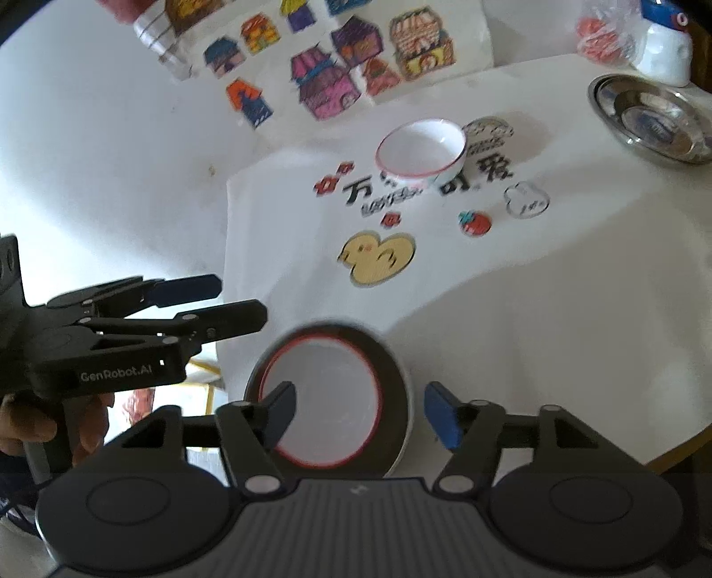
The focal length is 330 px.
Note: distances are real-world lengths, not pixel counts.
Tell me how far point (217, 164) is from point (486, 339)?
452 mm

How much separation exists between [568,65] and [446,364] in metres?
0.457

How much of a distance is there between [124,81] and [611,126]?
1.902 ft

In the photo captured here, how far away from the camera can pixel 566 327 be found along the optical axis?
207 millimetres

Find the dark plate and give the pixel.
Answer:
(396,383)

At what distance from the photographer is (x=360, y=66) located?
13.82 inches

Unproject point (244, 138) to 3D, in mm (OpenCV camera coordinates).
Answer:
(-169, -249, 419)

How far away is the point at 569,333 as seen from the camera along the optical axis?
204mm

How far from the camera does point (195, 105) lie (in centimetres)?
35.1

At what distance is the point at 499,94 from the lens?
1.072ft

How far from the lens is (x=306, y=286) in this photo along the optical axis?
0.317 metres

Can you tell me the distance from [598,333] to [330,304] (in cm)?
22.4

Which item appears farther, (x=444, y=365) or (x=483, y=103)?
(x=483, y=103)

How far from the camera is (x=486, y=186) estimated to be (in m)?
0.282

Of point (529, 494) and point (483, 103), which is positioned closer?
point (529, 494)

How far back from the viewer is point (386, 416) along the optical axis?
183 millimetres

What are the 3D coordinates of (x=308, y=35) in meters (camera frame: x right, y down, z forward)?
(-0.063, -0.335, 0.301)

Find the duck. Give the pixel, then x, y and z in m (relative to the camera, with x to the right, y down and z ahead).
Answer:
(378, 258), at (0.017, -0.045, 0.297)
